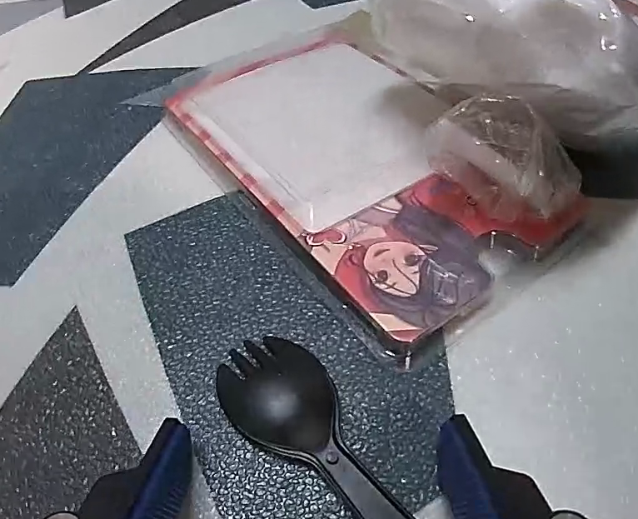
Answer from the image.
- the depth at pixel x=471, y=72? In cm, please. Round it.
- About 14cm.
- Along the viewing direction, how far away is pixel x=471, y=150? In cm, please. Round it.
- Looks like 15cm.
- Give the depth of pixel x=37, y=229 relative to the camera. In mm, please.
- Around 174mm.
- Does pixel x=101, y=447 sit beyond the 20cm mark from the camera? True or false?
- False
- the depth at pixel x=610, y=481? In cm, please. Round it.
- 11cm, roughly.
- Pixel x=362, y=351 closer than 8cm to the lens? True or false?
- False
